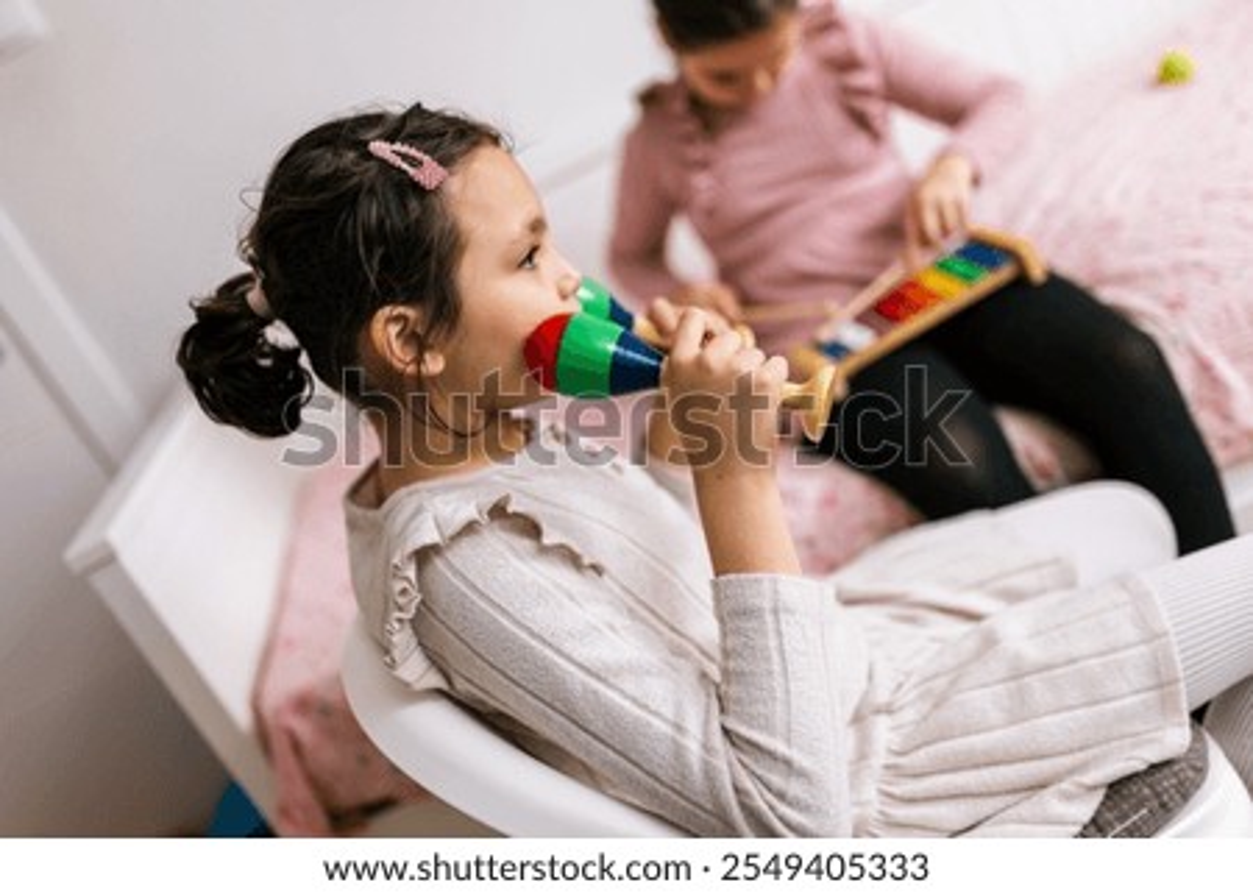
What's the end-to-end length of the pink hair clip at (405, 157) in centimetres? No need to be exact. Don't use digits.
Five centimetres
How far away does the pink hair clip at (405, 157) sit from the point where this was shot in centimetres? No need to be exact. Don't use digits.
One hundred three centimetres
